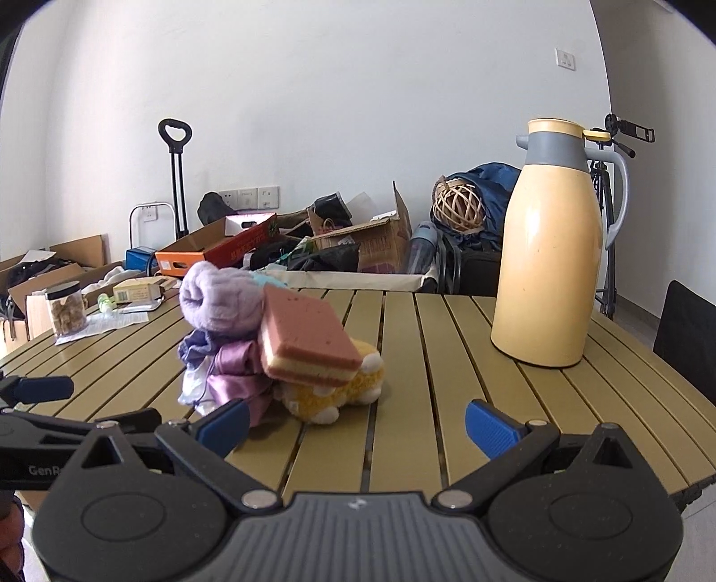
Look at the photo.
The real-world distance between the point at (135, 400) and the point at (256, 428) is approximately 0.161 m.
Weighing the point at (135, 400) against the point at (537, 274) for camera distance, the nearer is the point at (135, 400).
The z-distance from the camera to the point at (110, 434) is 0.067 m.
Looking through the camera, the point at (256, 428) is about 0.282 m away.
The range from the camera to the point at (219, 100) is 1.058 m.
From the viewpoint of this photo, the point at (369, 385) is 0.307 m away.
The camera depth at the point at (313, 75) is 1.011 m.
The estimated distance from the point at (369, 385) to the point at (219, 100) is 1.370 m.
